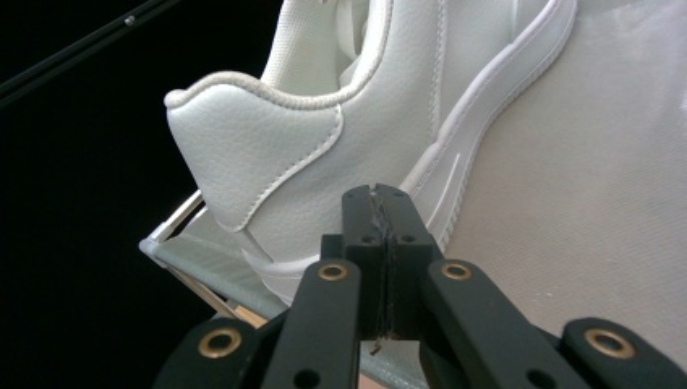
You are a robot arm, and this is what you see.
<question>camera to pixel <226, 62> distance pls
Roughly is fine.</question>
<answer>Roughly 1.13m.</answer>
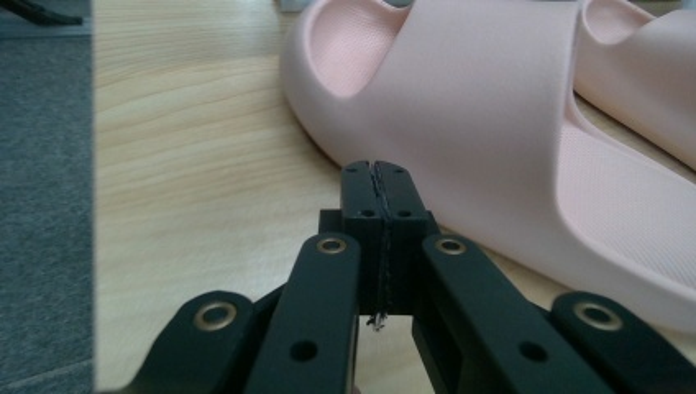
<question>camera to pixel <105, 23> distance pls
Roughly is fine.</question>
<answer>Roughly 0.21m.</answer>
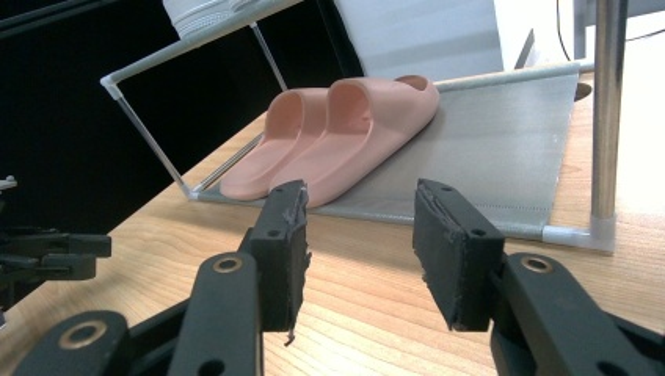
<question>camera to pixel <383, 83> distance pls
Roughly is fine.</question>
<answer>Roughly 0.38m.</answer>
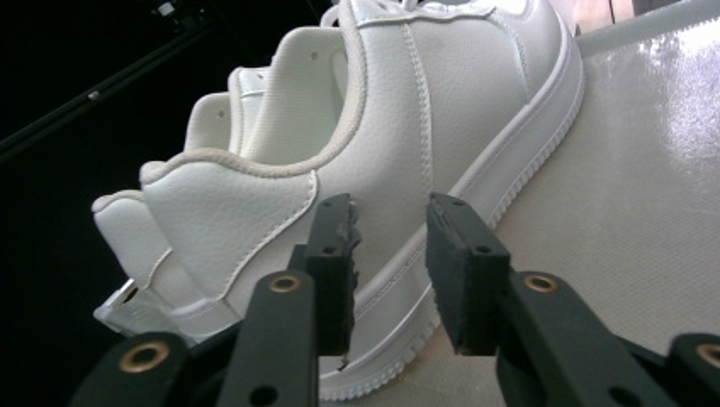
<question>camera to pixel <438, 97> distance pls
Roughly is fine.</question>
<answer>Roughly 0.14m.</answer>
